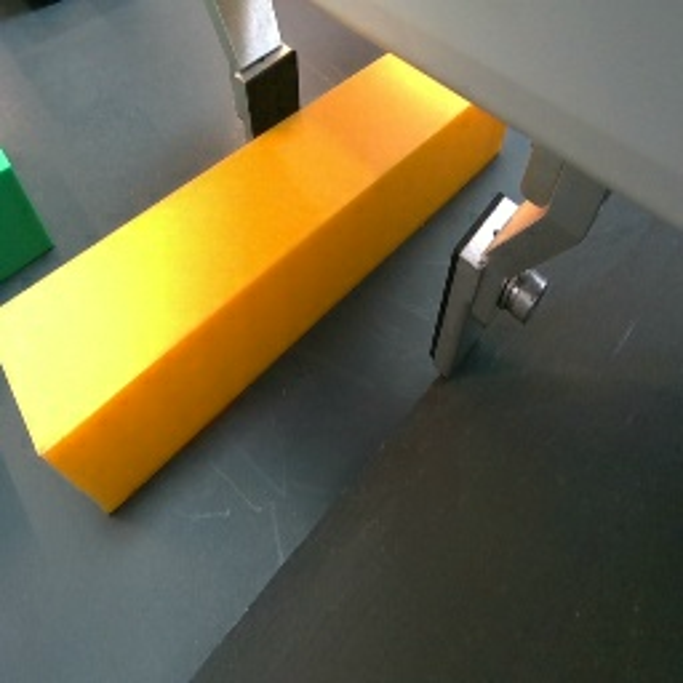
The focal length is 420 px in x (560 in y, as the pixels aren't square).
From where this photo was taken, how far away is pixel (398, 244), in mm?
~157 millimeters
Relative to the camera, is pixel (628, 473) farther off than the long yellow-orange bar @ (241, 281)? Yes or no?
no
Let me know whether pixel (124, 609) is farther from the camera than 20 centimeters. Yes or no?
no
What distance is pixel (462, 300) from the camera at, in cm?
~11.4 centimeters
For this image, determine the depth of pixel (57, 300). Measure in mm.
~108 millimeters
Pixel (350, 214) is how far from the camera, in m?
~0.131 meters
